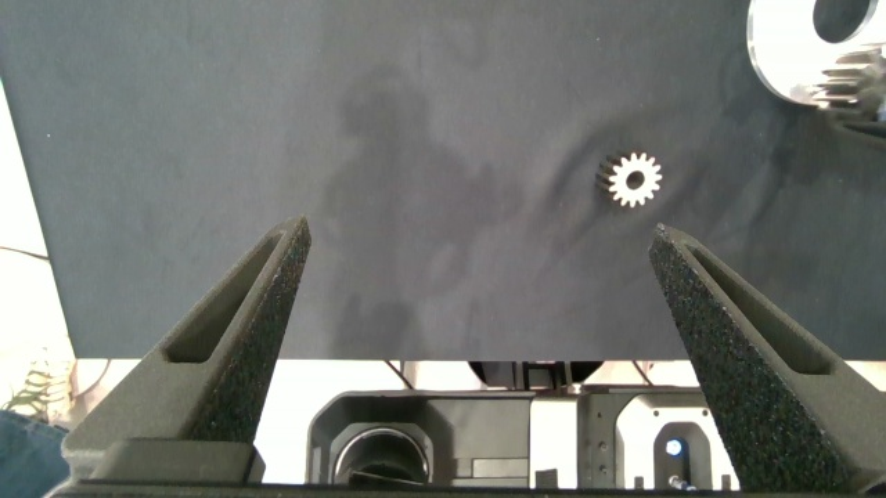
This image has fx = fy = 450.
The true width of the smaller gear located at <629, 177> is 4.4 cm.
